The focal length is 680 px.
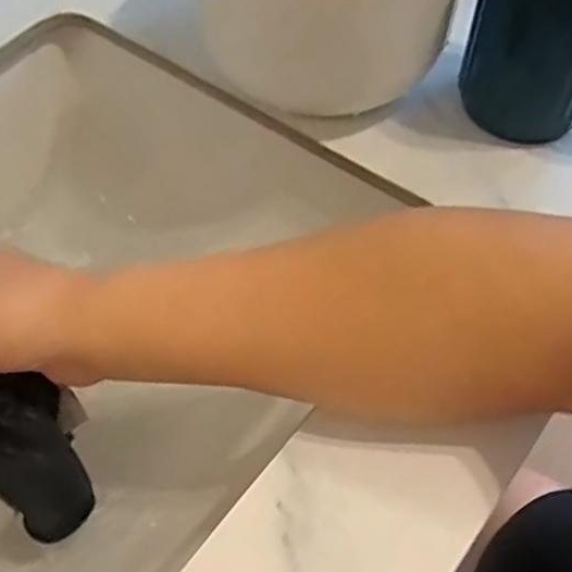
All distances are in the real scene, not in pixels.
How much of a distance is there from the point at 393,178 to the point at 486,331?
166 mm

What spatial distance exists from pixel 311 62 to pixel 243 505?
0.803ft

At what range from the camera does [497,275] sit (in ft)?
0.818

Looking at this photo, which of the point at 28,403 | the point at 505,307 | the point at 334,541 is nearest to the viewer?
the point at 505,307

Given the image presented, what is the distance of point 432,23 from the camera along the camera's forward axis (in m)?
0.380

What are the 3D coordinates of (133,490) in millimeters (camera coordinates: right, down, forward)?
(-92, 125, 401)

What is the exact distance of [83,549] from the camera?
0.374 meters

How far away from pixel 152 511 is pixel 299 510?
0.135 m

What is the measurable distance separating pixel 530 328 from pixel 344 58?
209mm

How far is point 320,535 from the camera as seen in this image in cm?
27.4

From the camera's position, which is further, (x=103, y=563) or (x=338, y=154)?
(x=338, y=154)

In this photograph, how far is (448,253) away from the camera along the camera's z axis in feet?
0.851

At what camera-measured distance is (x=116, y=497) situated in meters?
0.401

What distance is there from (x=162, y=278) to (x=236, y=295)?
0.035 m

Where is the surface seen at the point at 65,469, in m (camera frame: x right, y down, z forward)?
(-0.119, 0.100, 0.361)

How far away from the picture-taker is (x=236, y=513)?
0.284 metres

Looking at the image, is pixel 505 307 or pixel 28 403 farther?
pixel 28 403

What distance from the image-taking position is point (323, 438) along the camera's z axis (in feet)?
0.994

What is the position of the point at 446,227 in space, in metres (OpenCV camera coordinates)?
(0.062, -0.021, 0.269)

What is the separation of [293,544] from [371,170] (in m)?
0.218

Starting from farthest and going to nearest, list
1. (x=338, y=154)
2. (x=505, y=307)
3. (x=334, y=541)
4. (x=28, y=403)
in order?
(x=338, y=154) > (x=28, y=403) > (x=334, y=541) > (x=505, y=307)

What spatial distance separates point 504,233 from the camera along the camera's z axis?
0.266 m

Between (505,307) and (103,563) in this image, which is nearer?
(505,307)
